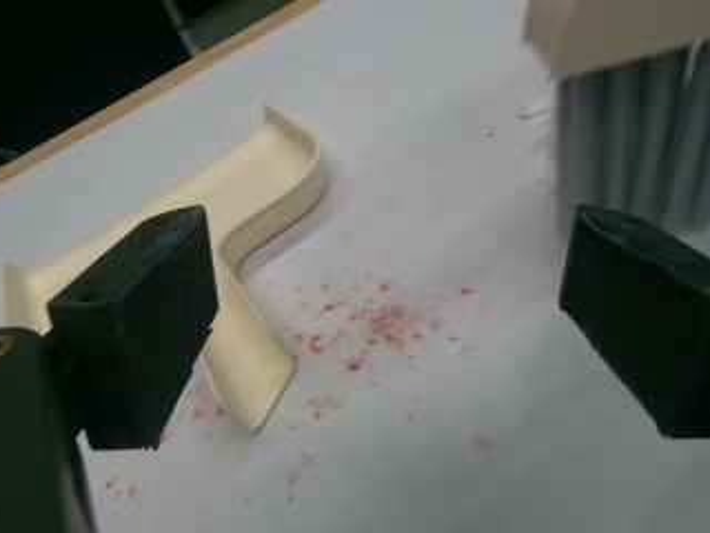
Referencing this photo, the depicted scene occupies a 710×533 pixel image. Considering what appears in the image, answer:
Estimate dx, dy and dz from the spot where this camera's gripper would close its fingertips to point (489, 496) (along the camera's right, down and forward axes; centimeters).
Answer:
(3.2, 7.0, 2.9)

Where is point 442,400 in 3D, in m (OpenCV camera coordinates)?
(0.029, 0.045, 0.159)

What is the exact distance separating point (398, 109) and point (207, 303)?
0.21m

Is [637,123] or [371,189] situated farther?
[371,189]

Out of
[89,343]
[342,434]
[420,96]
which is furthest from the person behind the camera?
[420,96]

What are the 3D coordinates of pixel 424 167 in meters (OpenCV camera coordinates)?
(0.035, -0.049, 0.240)

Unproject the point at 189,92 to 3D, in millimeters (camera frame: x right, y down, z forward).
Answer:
(-132, -139, 387)

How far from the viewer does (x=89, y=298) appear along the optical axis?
0.07 m

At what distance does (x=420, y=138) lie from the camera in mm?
256

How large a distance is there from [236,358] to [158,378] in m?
0.10

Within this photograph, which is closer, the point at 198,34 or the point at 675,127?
the point at 675,127

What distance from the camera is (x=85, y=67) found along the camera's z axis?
1532 mm

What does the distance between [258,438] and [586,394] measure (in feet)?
0.36

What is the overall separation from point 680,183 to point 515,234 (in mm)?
60

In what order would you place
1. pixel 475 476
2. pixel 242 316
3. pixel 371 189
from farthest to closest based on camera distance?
1. pixel 371 189
2. pixel 242 316
3. pixel 475 476

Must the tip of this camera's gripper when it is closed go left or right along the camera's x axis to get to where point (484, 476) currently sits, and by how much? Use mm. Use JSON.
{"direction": "right", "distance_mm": 31}

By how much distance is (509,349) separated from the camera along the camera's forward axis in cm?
16.4

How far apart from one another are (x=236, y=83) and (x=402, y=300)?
0.27m

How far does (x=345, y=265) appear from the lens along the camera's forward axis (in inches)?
8.34

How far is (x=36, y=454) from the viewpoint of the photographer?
2.10 inches

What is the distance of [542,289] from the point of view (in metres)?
0.17

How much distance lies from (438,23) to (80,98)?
160.3cm

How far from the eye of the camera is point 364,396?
169 millimetres

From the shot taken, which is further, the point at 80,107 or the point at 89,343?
the point at 80,107

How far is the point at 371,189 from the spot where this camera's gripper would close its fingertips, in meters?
0.14

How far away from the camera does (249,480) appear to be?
161 millimetres

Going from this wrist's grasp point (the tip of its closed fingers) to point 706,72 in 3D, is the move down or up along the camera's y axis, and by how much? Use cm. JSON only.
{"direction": "up", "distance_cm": 4.9}
